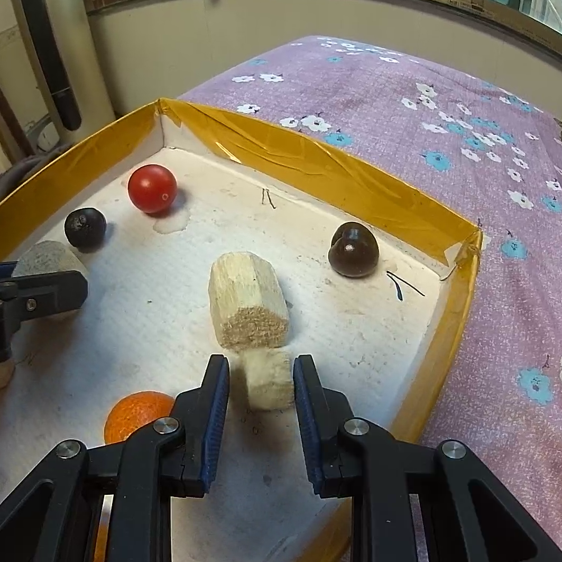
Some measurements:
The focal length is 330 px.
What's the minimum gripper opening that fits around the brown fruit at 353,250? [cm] 2.5 cm
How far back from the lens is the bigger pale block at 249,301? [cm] 12.0 cm
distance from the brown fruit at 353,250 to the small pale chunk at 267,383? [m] 0.077 m
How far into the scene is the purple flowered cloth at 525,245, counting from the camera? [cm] 16.8 cm
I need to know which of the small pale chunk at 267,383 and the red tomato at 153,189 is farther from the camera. the red tomato
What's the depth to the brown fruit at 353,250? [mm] 149 mm
